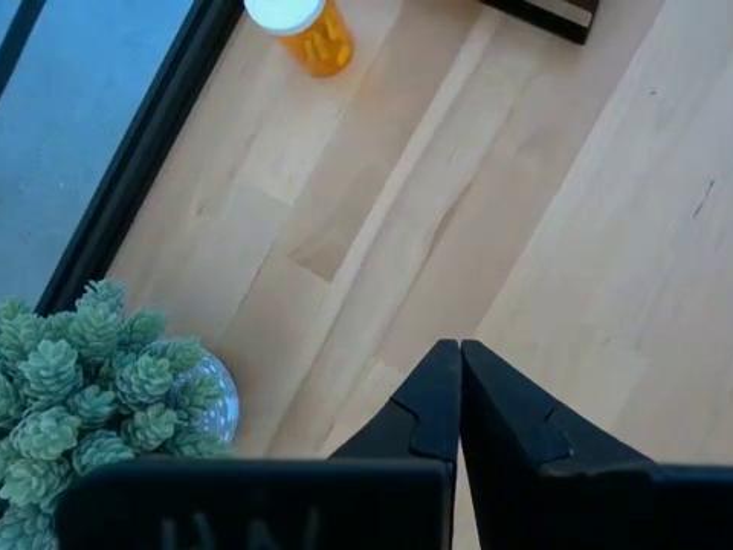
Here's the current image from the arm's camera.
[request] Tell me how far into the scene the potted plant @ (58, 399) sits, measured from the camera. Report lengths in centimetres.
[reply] It's roughly 22.3 cm from the lens.
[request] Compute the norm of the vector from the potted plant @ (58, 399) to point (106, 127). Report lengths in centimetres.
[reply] Approximately 116.2 cm.
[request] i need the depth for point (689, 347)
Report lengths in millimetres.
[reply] Somewhere near 261 mm.
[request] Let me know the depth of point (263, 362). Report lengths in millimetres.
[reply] 328 mm, roughly.
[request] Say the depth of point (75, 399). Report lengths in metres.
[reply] Around 0.222 m.
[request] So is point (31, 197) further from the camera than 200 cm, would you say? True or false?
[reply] false
